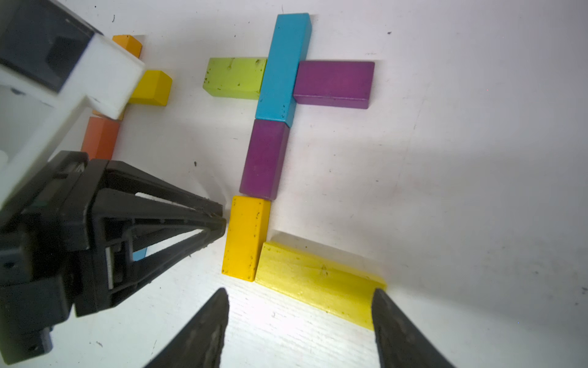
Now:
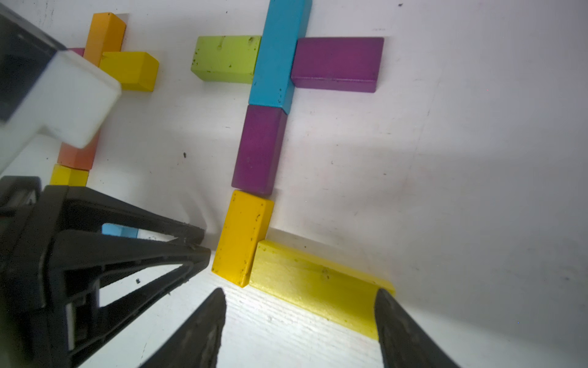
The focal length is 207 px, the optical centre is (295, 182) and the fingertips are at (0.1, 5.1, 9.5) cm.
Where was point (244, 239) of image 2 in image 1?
[248, 238]
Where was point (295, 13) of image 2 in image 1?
[298, 38]
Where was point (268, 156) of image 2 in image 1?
[273, 165]
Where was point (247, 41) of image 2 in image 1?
[254, 62]
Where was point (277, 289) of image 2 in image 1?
[280, 285]
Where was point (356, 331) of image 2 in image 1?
[352, 322]
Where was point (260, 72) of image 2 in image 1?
[266, 90]
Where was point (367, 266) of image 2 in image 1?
[362, 264]
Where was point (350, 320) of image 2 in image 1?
[347, 311]
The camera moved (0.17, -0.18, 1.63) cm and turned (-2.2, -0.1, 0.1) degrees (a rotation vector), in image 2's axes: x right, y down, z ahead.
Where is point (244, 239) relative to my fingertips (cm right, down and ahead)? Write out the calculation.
In image 1: (248, 238)
Lens distortion: small
With the camera's turn undone = (248, 238) rotated by (2.2, 0.1, -0.1) degrees = (249, 230)
Disparity in y = 230 − 239 = -9 px, too small to triangulate
Depth ≈ 14.7 cm
Right of the camera ≈ -3.6 cm
Down from the camera ≈ 3.8 cm
Offset = (right, down, depth) − fingertips = (-3.6, 3.8, 14.7) − (0.1, 5.1, 9.5) = (-3.7, -1.3, 5.2) cm
Between the fingers? no
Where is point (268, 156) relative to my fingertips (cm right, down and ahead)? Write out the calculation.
In image 1: (273, 165)
Lens distortion: small
With the camera's turn undone = (273, 165) rotated by (2.2, 0.1, -0.1) degrees = (273, 157)
Disparity in x = 273 − 268 = 5 px, too small to triangulate
Depth ≈ 14.7 cm
Right of the camera = (x − centre x) × depth / focal length = (268 − 295) × 14.7 / 207 = -1.9 cm
Down from the camera = (y − centre y) × depth / focal length = (156 − 182) × 14.7 / 207 = -1.8 cm
Offset = (right, down, depth) − fingertips = (-1.9, -1.8, 14.7) − (0.1, 5.1, 9.5) = (-2.0, -6.9, 5.2) cm
Between the fingers? no
